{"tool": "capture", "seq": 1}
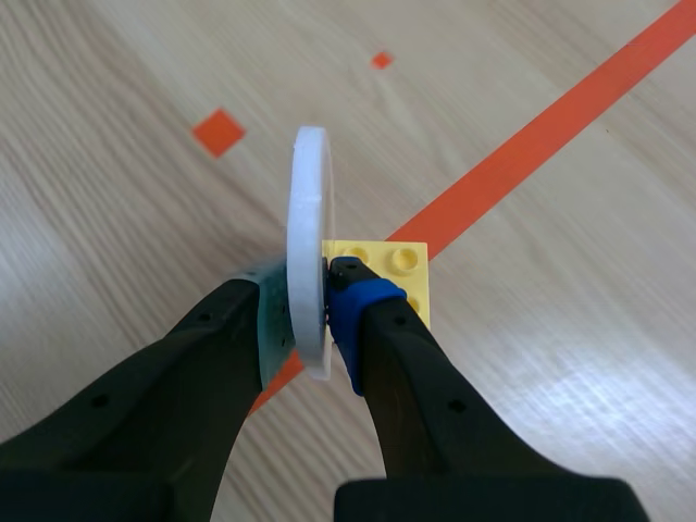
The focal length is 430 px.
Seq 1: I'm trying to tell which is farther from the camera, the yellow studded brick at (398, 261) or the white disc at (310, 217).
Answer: yellow studded brick
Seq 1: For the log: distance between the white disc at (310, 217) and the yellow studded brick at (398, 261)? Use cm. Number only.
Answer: 5.9
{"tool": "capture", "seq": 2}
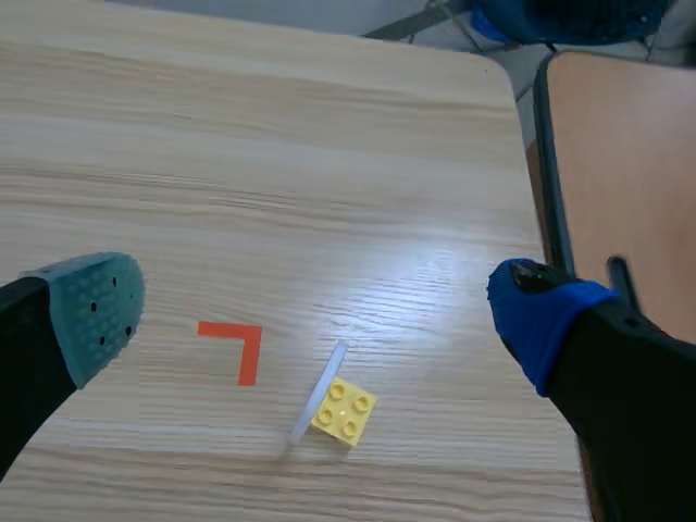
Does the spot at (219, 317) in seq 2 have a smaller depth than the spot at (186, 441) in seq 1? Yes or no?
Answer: No
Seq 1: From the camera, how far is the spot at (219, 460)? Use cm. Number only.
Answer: 8.8
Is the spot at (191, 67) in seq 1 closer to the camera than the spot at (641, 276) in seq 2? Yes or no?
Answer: Yes
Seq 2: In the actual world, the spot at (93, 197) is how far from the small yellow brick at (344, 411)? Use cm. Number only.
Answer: 24.7
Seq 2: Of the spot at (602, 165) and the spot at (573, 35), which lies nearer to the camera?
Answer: spot at (602, 165)
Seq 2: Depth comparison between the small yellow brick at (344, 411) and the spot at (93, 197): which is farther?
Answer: spot at (93, 197)
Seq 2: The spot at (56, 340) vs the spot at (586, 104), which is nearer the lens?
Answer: spot at (56, 340)
